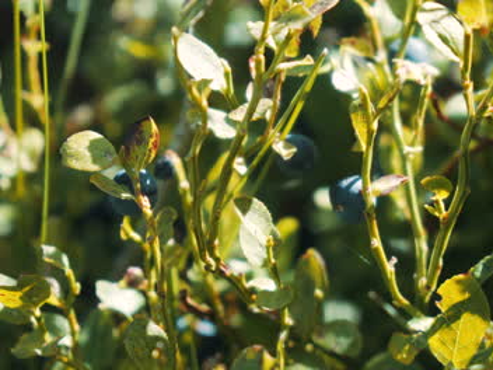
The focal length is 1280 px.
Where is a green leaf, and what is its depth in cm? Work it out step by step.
Location: (308, 292)
Edges: (304, 337), (313, 248)
Apparent span = √((313 - 304)² + (337 - 248)²) = 89 px
Physical span ≈ 1.4 cm
Distance = focal length × physical span / apparent span = 1280 × 1.4 / 89 = 20.1 cm
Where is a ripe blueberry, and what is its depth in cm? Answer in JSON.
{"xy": [130, 203], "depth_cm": 20.3}
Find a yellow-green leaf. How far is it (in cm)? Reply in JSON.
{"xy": [87, 152], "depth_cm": 18.5}
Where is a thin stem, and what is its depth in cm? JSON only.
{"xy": [467, 142], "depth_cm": 18.4}
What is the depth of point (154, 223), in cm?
18.8
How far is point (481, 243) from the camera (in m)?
0.254
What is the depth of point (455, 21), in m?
0.192
